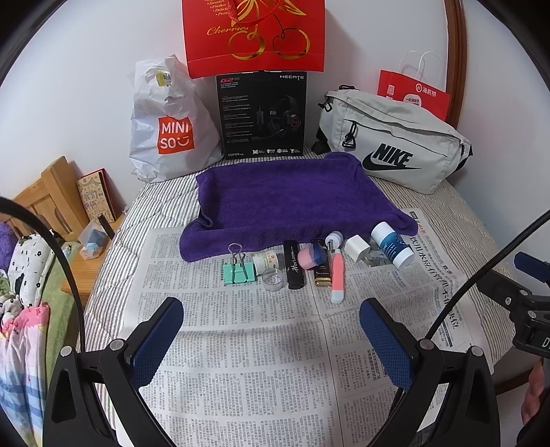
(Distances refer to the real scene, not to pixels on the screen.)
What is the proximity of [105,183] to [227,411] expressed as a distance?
2.709 feet

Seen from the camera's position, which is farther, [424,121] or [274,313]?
[424,121]

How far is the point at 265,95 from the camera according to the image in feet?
1.342

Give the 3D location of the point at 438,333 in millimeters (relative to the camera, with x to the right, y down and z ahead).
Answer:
(228, 129, 201)

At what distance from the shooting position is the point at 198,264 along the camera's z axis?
30.1 cm

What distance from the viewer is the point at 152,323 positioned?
0.076m

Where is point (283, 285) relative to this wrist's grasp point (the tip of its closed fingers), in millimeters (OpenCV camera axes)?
(16, 28, 146)

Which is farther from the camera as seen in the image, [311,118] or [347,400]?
[311,118]

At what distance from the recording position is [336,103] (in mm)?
403

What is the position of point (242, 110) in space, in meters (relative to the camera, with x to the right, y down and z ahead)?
(-0.071, -0.305, 0.432)

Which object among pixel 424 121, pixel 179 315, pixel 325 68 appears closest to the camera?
pixel 179 315

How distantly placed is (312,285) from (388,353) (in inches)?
8.01

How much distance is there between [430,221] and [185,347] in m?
0.489

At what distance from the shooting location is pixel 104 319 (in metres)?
0.228

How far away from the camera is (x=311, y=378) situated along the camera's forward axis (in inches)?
7.30

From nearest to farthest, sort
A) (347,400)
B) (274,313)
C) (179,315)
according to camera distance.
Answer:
1. (179,315)
2. (347,400)
3. (274,313)

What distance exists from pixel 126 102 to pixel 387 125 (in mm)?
730

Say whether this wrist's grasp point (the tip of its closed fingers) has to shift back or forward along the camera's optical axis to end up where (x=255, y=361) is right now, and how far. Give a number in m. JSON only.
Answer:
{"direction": "forward", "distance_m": 0.069}

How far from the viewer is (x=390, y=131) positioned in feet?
1.249

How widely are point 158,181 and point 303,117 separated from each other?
1.312ft

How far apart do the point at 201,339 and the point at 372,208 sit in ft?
1.191

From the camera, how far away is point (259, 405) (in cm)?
16.8

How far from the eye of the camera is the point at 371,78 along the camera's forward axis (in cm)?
43.7

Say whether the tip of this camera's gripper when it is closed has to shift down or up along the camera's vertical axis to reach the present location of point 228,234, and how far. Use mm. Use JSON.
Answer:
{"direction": "up", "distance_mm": 41}

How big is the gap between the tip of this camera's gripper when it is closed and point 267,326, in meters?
0.120

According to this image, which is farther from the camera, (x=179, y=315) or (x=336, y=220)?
(x=336, y=220)

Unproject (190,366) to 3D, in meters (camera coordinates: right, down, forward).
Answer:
(-0.091, 0.143, 0.194)
